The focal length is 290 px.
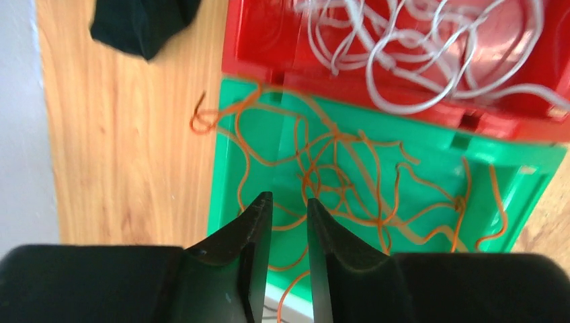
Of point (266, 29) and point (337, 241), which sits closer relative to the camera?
point (337, 241)

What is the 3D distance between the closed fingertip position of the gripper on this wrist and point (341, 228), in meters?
0.052

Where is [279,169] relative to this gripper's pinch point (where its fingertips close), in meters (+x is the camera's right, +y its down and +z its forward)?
(-0.008, -0.015, 0.089)

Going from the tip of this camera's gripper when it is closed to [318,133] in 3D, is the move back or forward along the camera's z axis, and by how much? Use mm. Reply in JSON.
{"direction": "forward", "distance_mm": 71}

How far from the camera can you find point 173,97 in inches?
10.76

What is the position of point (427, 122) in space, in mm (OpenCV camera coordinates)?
(60, -18, 126)

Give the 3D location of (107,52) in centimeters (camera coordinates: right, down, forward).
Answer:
(-18.5, -11.3, 29.0)

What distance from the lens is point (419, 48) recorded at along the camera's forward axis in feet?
0.565

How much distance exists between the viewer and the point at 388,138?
13.4 cm

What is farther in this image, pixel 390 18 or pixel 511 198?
pixel 390 18

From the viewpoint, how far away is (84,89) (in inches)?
12.45

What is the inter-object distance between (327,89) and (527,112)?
0.098 metres

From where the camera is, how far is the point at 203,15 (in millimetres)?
238

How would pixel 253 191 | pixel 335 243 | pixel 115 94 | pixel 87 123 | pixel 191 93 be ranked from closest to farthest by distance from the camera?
pixel 335 243 → pixel 253 191 → pixel 191 93 → pixel 115 94 → pixel 87 123

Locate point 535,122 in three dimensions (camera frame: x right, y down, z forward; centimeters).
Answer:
(10.3, -1.7, 12.0)

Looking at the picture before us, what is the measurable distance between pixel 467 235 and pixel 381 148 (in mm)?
77

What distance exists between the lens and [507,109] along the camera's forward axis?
146 millimetres

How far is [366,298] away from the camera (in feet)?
0.134

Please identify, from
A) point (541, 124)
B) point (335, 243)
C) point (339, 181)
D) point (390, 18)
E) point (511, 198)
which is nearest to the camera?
point (335, 243)

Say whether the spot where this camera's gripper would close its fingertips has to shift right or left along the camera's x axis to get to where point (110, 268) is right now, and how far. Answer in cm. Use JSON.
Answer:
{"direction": "left", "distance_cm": 2.0}

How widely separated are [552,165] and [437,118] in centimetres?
7.7

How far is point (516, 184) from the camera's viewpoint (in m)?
0.148

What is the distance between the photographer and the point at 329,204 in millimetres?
235

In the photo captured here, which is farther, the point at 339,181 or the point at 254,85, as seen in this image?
the point at 339,181

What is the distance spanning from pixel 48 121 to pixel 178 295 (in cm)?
43.7

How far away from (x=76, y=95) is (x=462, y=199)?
0.393 metres

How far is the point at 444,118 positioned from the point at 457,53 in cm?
7.1
